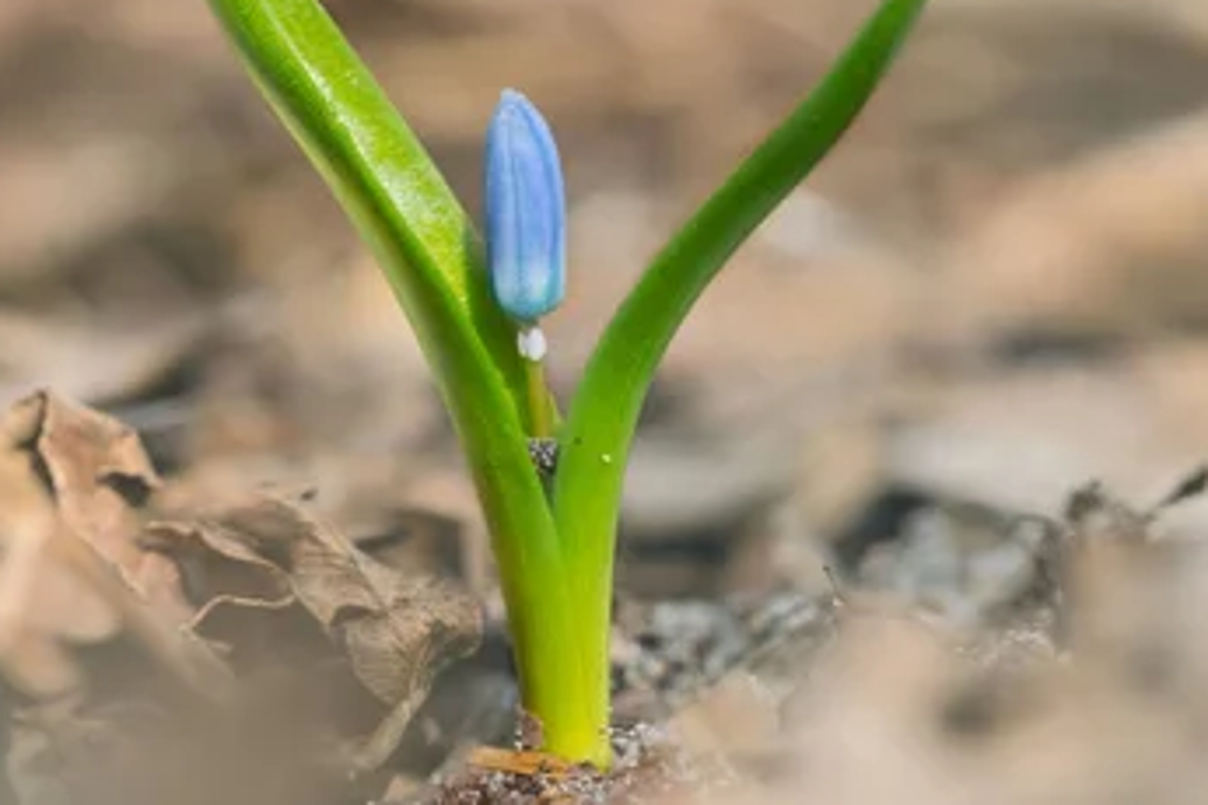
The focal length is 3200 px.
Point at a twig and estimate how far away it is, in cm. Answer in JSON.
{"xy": [22, 488], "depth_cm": 19.6}
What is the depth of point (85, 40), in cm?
25.5
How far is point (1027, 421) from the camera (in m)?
0.24
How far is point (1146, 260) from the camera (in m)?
0.25
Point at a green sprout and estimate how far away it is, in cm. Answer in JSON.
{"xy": [502, 274], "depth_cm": 17.5}
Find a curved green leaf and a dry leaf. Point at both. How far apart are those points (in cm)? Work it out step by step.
Curved green leaf: pixel (390, 232), depth ≈ 17.3 cm
Dry leaf: pixel (327, 596), depth ≈ 18.9 cm
Gap across the image ≈ 2.2 cm
Depth gap = 18.9 − 17.3 = 1.6 cm
Distance = √(gap across the image² + depth gap²) = √(2.2² + 1.6²) = 2.7 cm
